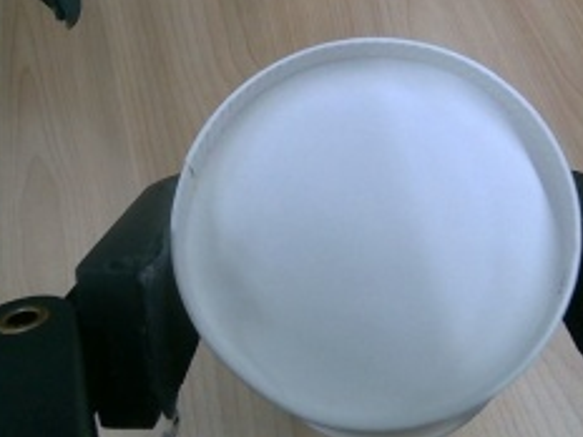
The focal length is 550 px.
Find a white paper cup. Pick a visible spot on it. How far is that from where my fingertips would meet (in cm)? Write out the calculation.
Where the fingertips would meet: at (376, 210), depth ≈ 11.2 cm
White paper cup: at (375, 229), depth ≈ 7.9 cm
Ahead = object depth − fingertip depth = 7.9 − 11.2 = -3.3 cm
Right of the fingertips ≈ -0.3 cm
Down from the fingertips ≈ 0.1 cm
Distance = √(ahead² + right² + down²) = √((-3.3)² + (-0.3)² + 0.1²) = 3.3 cm
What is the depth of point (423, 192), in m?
0.08
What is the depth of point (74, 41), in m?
0.31
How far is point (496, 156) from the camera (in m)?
0.08
